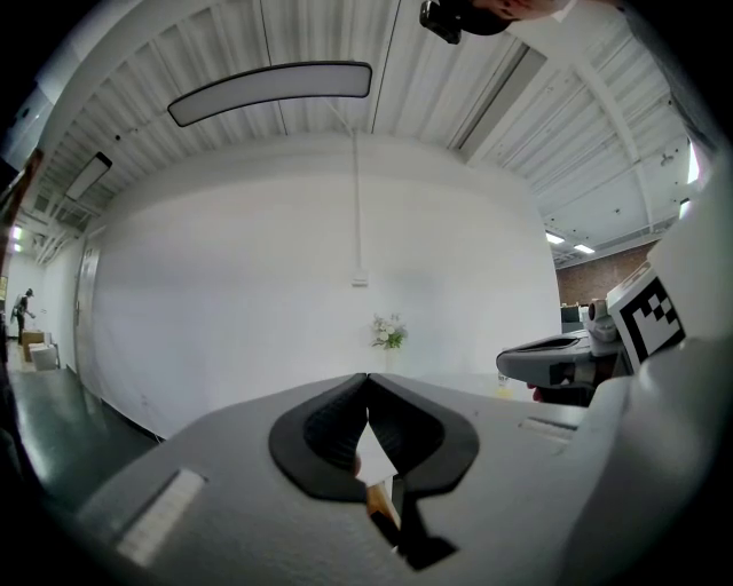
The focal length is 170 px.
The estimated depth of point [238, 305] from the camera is 33 inches.
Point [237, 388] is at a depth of 30 inches.
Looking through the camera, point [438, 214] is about 42 inches away.
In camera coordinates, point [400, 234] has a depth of 39 inches.
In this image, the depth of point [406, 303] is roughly 37 inches.
